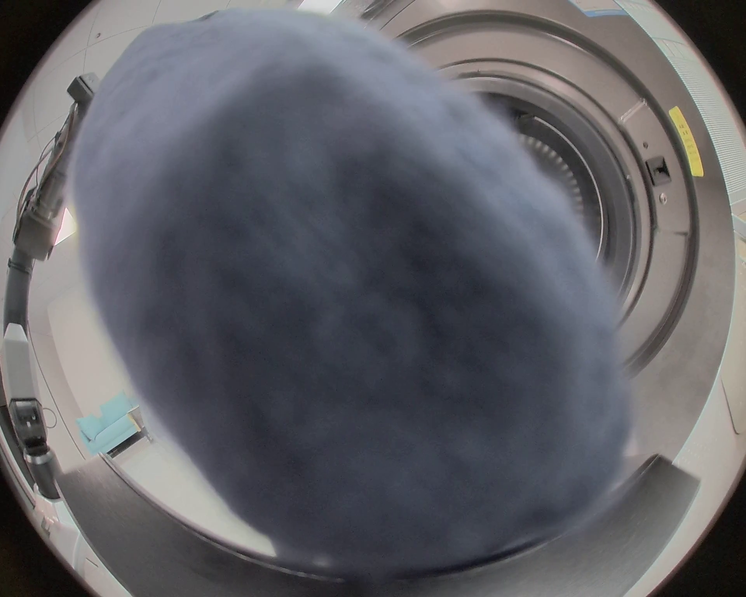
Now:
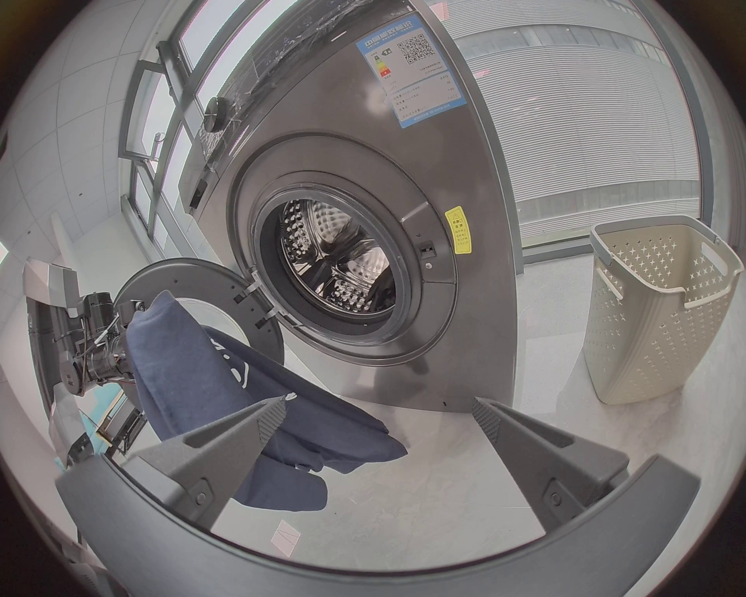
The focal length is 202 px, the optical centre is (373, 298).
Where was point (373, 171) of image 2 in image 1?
[571, 57]
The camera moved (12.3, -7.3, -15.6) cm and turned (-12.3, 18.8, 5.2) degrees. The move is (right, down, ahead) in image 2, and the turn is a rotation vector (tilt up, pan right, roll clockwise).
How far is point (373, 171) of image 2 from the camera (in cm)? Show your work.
Same point in image 1: (571, 57)
Lens distortion: too large to triangulate
Depth by eye ≈ 20.2 cm
